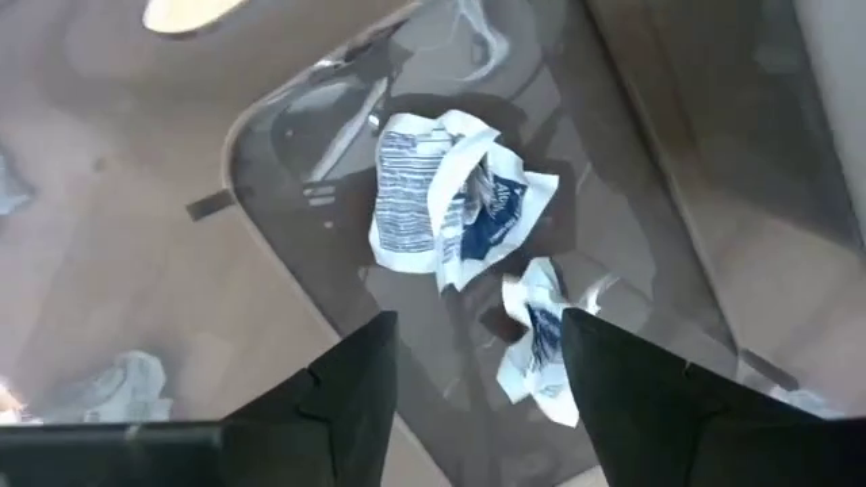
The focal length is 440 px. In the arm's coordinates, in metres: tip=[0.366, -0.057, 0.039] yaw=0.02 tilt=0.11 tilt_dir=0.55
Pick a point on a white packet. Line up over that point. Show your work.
White packet: pixel (462, 202)
Where the gripper would land: (461, 285)
Gap right in the picture ≈ -0.001 m
Gap up in the picture ≈ 0.027 m
Picture right, in the arm's axes = (cos(yaw), sin(yaw)) = (cos(0.02), sin(0.02)) = (1.000, 0.020)
Picture up, in the arm's axes = (-sin(yaw), cos(yaw)) = (-0.020, 1.000)
Move = gap right * picture right + gap up * picture up = -0.001 * (1.000, 0.020) + 0.027 * (-0.020, 1.000) = (-0.002, 0.027) m
Target = tip + move = (0.366, -0.057) + (-0.002, 0.027) = (0.364, -0.030) m
Distance to move = sqrt((-0.002)^2 + 0.027^2) = 0.027 m
Lined up before moving (within 0.02 m)? 0.027 >= 0.02, so no
